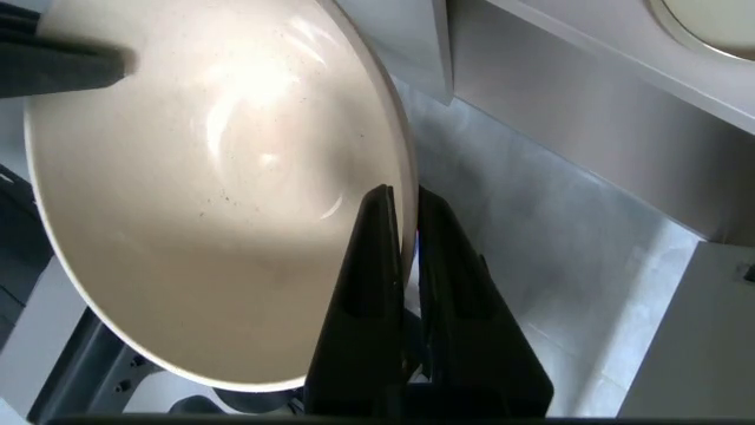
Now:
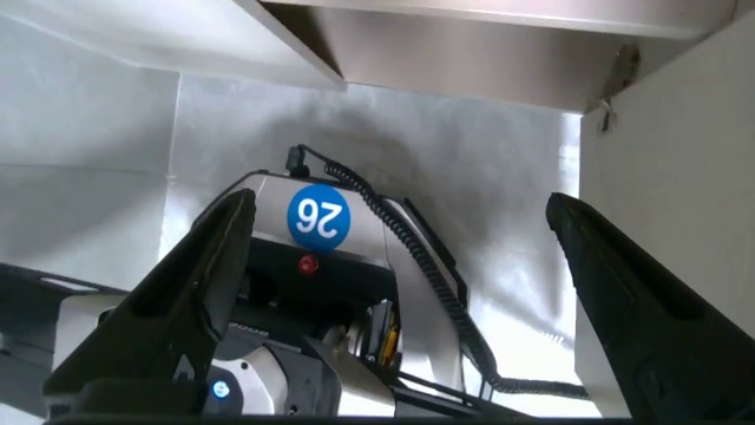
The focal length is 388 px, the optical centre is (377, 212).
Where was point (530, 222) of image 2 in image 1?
[581, 320]
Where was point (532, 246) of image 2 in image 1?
[572, 343]
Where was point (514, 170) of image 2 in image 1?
[587, 257]
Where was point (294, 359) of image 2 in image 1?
out of view
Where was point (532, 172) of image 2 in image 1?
[605, 267]
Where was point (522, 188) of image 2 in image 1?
[587, 278]
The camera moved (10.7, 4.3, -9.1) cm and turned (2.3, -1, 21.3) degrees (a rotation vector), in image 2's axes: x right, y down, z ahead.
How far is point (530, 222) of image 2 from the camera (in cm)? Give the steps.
Same point in image 1: (581, 320)
Lens distortion: small
Corrected for the turn = (581, 320) rotated by (-2.3, 1, -21.3) degrees = (620, 253)
Parallax in x = 620 - 530 = 90 px
Pixels from centre = 620 - 377 = 243 px
Depth = (focal length × move right - pixels from centre × move ahead) / parallax = (388 × 10.7 - 243 × (-9.1)) / 90 = (4151.6 - (-2211.3)) / 90 = 6362.9 / 90 = 70.7 cm
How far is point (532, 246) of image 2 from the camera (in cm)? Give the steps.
Same point in image 1: (572, 343)
Lens distortion: small
Corrected for the turn = (572, 343) rotated by (-2.3, 1, -21.3) degrees = (621, 278)
Parallax in x = 621 - 532 = 89 px
Pixels from centre = 621 - 377 = 244 px
Depth = (focal length × move right - pixels from centre × move ahead) / parallax = (388 × 10.7 - 244 × (-9.1)) / 89 = (4151.6 - (-2220.4)) / 89 = 6372 / 89 = 71.6 cm
